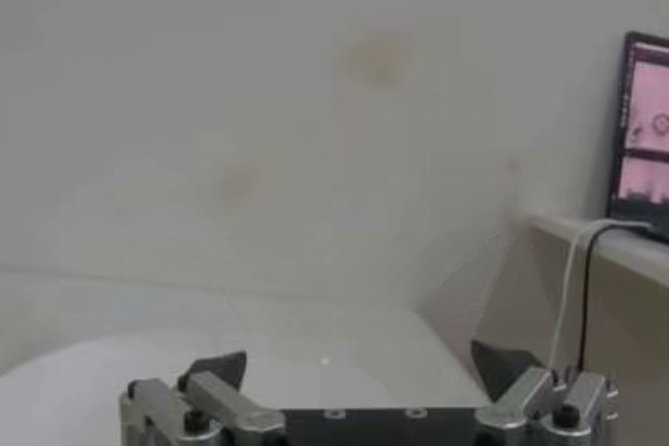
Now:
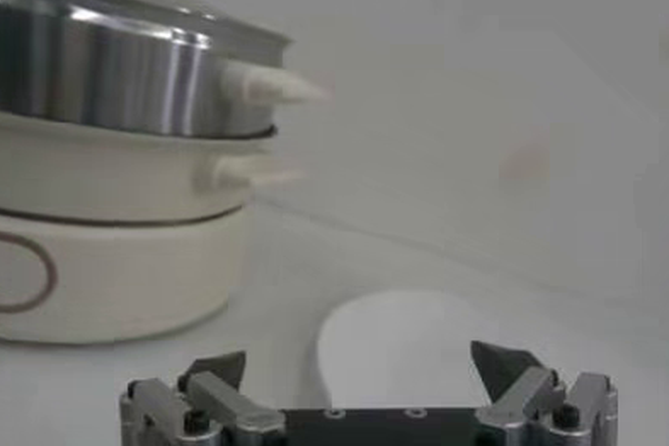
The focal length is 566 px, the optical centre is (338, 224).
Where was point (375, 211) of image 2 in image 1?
[92, 254]
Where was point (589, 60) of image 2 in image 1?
[279, 77]
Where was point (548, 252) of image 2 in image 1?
[277, 265]
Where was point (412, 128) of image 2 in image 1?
[116, 161]
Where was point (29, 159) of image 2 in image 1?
out of view
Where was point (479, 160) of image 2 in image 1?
[191, 186]
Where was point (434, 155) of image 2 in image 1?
[145, 186]
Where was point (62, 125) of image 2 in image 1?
out of view
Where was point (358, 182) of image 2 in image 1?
[66, 226]
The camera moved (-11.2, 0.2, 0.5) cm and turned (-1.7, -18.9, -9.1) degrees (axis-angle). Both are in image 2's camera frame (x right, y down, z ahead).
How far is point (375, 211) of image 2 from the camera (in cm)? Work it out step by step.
In image 1: (92, 254)
Lens distortion: small
Without the rotation = (92, 254) rotated by (1.7, 18.9, 9.1) degrees = (292, 213)
Disparity in x = 292 - 375 = -83 px
Pixels from centre = 292 - 338 = -46 px
Depth = (focal length * move right - pixels from centre * move ahead) / disparity = (566 * (-11.2) - (-46) * 0.5) / (-83) = (-6339.2 - (-23)) / (-83) = -6316.2 / (-83) = 76.1 cm
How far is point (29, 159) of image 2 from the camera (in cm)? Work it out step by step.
In image 1: out of view, so can't triangulate
Depth by eye ≈ 30.7 cm
